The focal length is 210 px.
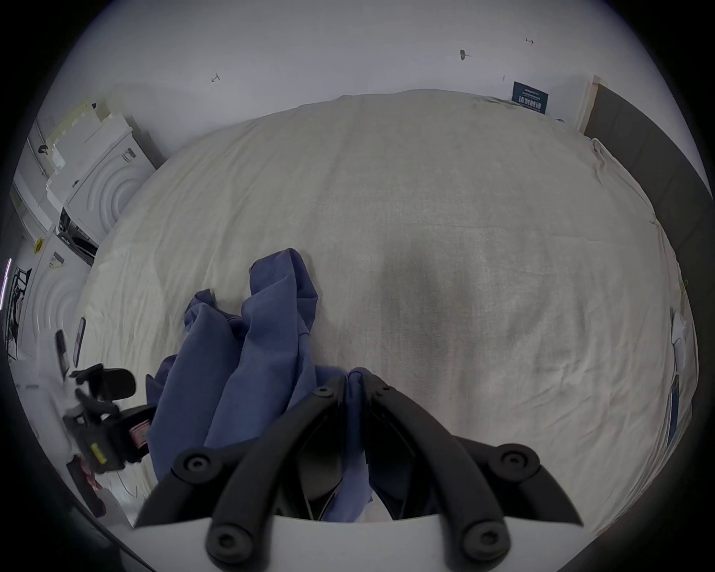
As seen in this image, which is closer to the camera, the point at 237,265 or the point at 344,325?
the point at 344,325

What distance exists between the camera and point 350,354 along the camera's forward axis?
17.0 centimetres

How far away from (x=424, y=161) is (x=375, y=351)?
0.277 meters

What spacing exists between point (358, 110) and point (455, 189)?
0.407m

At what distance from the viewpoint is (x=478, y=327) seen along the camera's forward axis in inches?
6.44

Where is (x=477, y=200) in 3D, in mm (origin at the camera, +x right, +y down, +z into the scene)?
(151, -108, 225)

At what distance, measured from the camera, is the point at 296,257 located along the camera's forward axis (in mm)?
195

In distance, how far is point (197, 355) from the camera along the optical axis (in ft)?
0.465

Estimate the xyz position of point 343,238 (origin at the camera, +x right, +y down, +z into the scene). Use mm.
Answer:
(-15, -52, 222)

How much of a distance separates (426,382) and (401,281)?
0.092 m

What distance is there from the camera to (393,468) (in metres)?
0.063

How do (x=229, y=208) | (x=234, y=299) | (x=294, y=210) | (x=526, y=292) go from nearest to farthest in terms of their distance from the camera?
(x=526, y=292), (x=234, y=299), (x=294, y=210), (x=229, y=208)

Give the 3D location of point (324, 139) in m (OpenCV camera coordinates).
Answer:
(-0.065, -0.291, 0.351)

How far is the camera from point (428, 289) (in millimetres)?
185

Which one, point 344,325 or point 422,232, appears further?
point 422,232

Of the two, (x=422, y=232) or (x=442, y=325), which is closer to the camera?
(x=442, y=325)

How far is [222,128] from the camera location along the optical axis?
2.177 feet

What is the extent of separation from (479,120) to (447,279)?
472mm

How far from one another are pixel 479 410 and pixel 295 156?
0.446 m

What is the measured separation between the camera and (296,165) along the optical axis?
31.3 cm

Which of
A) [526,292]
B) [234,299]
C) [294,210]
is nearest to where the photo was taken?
[526,292]

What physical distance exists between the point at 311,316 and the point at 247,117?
3.343 ft

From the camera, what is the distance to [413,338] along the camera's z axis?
6.63 inches
